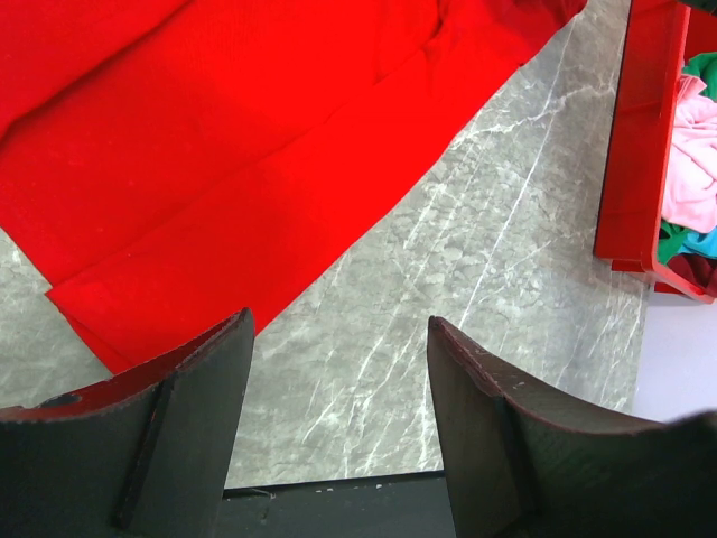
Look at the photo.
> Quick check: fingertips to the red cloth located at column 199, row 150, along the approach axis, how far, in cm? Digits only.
14.3
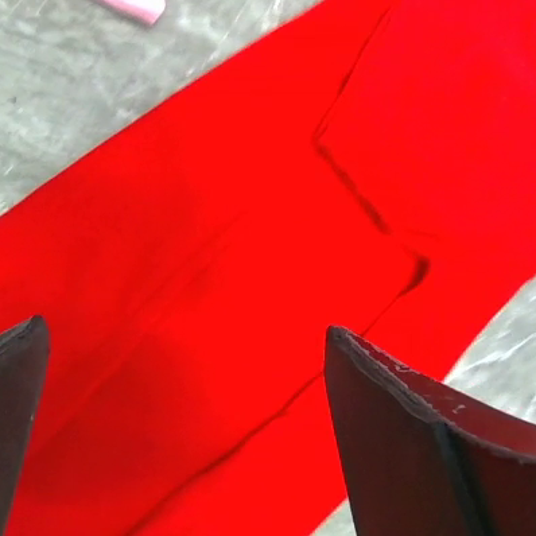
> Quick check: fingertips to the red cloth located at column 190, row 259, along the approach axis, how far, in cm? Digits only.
12.4
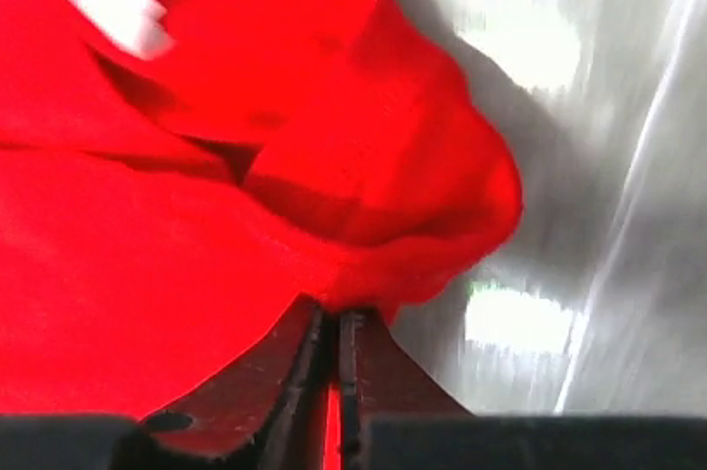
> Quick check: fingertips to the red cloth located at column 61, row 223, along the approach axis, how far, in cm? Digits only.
5.9
